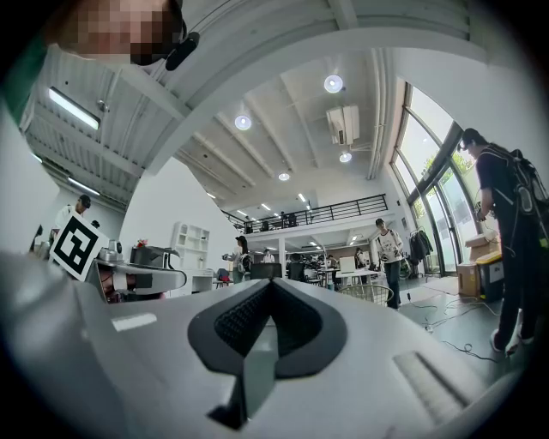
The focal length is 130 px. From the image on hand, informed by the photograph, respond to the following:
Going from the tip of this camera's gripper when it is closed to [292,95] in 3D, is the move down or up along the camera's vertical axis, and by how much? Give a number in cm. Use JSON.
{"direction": "up", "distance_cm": 393.8}

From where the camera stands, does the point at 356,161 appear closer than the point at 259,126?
No

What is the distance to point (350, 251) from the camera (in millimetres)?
6772

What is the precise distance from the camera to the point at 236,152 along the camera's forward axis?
5567 mm

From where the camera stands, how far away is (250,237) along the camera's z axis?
694.5 centimetres

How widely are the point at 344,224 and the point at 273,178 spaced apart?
4582mm

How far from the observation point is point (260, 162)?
6048 millimetres

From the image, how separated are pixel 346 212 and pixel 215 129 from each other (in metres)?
6.453

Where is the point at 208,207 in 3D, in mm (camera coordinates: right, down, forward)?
(-1993, -224, 3843)

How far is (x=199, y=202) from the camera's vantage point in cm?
358.6

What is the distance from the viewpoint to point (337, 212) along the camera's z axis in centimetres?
531.1

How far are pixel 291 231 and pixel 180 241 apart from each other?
4483mm

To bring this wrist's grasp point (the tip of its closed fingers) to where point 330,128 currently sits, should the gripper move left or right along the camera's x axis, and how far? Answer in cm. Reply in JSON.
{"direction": "right", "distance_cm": 200.0}

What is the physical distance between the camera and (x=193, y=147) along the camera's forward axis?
5005 mm

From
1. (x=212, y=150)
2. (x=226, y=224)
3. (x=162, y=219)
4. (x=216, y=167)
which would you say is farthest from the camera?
(x=216, y=167)

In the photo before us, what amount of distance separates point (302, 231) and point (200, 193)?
4.331m

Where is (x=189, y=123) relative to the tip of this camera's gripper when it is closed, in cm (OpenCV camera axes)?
(-89.9, -107.0, 100.2)

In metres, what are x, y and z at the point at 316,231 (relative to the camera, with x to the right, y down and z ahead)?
(1.914, 0.724, 5.348)

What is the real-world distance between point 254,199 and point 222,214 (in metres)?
3.516

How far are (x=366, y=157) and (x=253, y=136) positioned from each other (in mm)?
5172

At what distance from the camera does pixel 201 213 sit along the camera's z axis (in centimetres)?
356.0

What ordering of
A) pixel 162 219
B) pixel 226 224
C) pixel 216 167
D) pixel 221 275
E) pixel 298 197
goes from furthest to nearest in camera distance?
pixel 298 197 → pixel 216 167 → pixel 226 224 → pixel 221 275 → pixel 162 219

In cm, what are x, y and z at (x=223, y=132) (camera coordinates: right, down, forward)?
(-195.5, -338.0, 460.2)

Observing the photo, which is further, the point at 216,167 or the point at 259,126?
the point at 216,167

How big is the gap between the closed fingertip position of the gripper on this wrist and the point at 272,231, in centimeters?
638.1

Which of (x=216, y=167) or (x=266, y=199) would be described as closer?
(x=216, y=167)

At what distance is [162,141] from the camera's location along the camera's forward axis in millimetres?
1306
